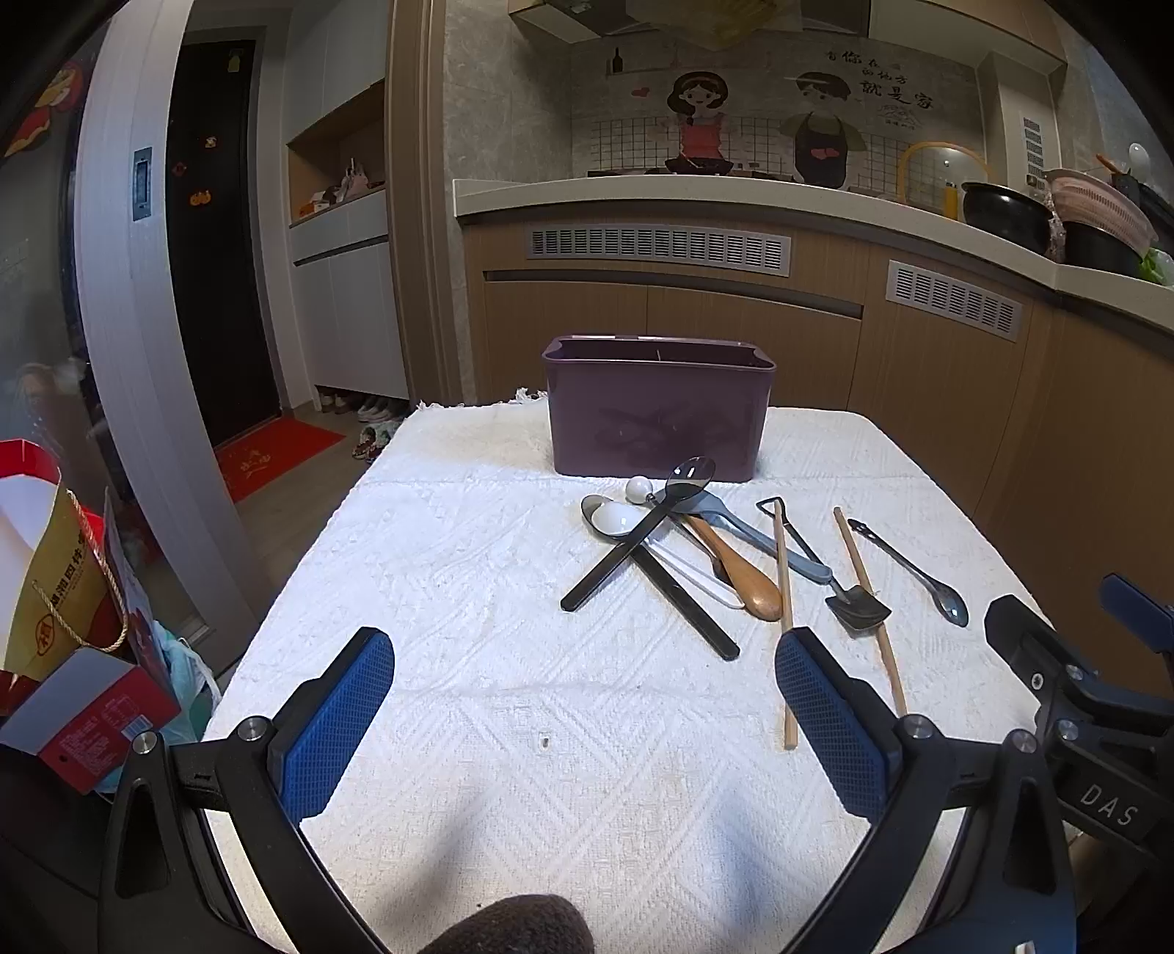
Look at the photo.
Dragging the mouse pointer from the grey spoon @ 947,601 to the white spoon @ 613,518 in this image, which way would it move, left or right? left
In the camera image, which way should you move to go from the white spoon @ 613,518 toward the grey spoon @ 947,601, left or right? right
